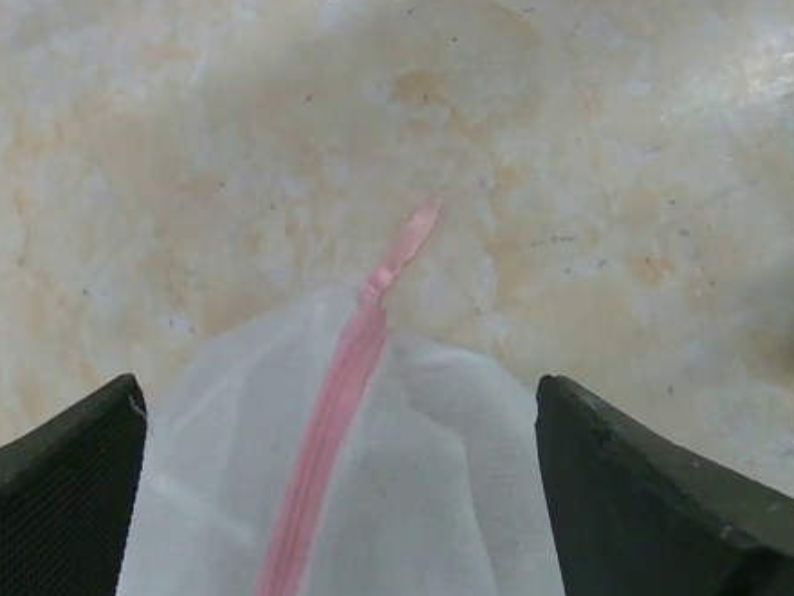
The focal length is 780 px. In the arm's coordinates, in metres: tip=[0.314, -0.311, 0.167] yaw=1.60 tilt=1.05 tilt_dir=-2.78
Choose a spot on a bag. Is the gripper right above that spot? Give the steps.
Bag: pixel (341, 586)
Where the gripper would land: (544, 385)
Error right in the image ~ -0.079 m
Error up in the image ~ -0.079 m
Image right, in the arm's axes = (cos(yaw), sin(yaw)) = (cos(1.60), sin(1.60)) = (-0.029, 1.000)
Image up, in the arm's axes = (-sin(yaw), cos(yaw)) = (-1.000, -0.029)
Move = error right * image right + error up * image up = -0.079 * (-0.029, 1.000) + (-0.079) * (-1.000, -0.029) = (0.081, -0.077) m
Target = tip + move = (0.314, -0.311) + (0.081, -0.077) = (0.395, -0.388) m
Distance to move = sqrt(0.081**2 + (-0.077)**2) = 0.112 m
Lined up (within 0.02 m)? 0.112 >= 0.02, so no
